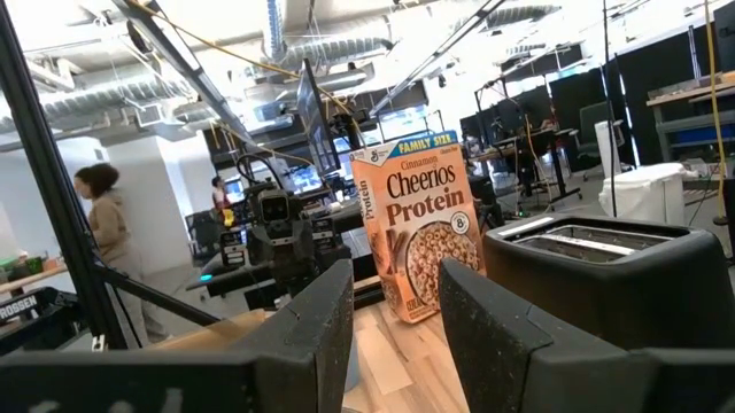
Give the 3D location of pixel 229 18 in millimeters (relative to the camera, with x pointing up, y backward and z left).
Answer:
(1863, -3636, 1335)

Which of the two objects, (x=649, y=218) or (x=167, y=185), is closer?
(x=649, y=218)

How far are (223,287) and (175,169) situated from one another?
4.691 metres

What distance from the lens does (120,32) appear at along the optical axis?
3299 millimetres

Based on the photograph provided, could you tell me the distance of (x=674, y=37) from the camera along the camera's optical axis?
12.727 feet

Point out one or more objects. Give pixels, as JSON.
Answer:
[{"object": "person", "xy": [102, 234]}]

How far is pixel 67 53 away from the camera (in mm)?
3500

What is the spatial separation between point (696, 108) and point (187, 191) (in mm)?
5888

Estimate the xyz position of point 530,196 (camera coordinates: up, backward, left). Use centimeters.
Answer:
(14.9, -455.7, -201.2)

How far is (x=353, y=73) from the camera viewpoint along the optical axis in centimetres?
507.4

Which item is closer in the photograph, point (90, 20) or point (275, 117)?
point (90, 20)

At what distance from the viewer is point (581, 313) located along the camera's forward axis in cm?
31.6

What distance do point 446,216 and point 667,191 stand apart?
7.654ft

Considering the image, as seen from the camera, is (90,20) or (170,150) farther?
(170,150)

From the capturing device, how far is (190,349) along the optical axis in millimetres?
679

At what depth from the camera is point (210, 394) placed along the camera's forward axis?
36 mm

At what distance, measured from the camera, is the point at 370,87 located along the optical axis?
17.076ft

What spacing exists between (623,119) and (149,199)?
605.2cm
